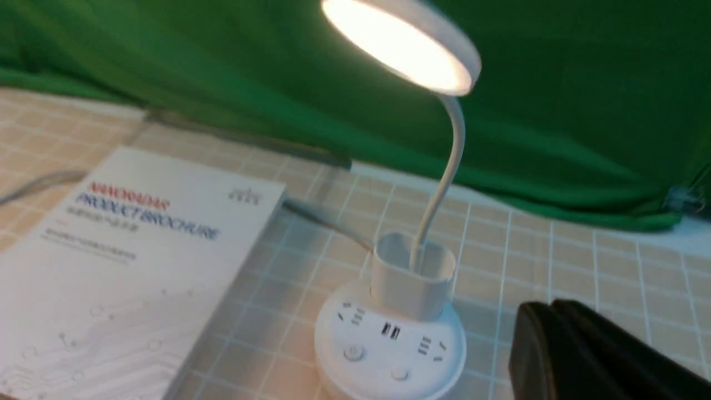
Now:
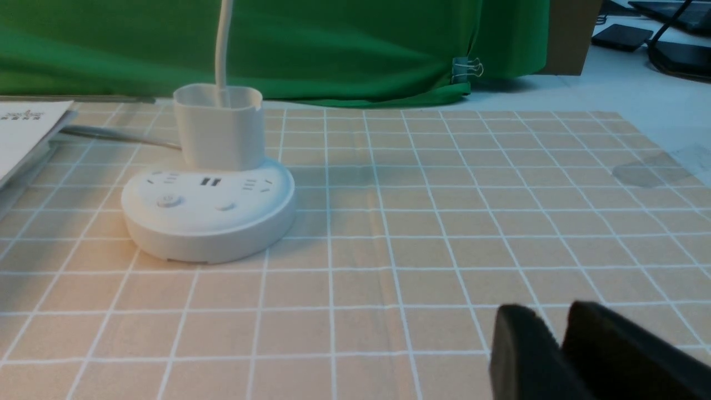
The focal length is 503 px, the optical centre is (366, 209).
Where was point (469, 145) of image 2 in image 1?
[661, 312]
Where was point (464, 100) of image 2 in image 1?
[670, 230]
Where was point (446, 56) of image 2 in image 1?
[664, 182]
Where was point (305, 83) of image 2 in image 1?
[497, 176]
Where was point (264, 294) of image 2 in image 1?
out of view
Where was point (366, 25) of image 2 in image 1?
[581, 140]
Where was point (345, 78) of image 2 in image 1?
[541, 181]
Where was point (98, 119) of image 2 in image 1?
[302, 185]
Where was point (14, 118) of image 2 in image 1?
[238, 197]
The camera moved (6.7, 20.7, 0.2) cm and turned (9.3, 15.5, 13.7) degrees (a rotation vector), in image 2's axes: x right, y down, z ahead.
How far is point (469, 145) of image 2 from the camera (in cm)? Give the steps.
In image 1: (661, 312)
Lens distortion: small
Without the rotation = (661, 312) rotated by (-9.3, -15.5, -13.7) degrees = (530, 330)
Disparity in y = 330 - 145 = 185 px
Pixels from centre = 330 - 209 = 121 px
Depth = (focal length * move down - pixels from centre * move ahead) / disparity = (503 * 20.7 - 121 * 0.2) / 185 = (10412.1 - 24.2) / 185 = 10387.9 / 185 = 56.2 cm
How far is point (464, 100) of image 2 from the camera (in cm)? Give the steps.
In image 1: (670, 230)
Lens distortion: small
Without the rotation = (670, 230) rotated by (-9.3, -15.5, -13.7) degrees = (515, 255)
Disparity in y = 255 - 100 = 155 px
Pixels from centre = 255 - 209 = 46 px
Depth = (focal length * move down - pixels from centre * move ahead) / disparity = (503 * 20.7 - 46 * 0.2) / 155 = (10412.1 - 9.2) / 155 = 10402.9 / 155 = 67.1 cm
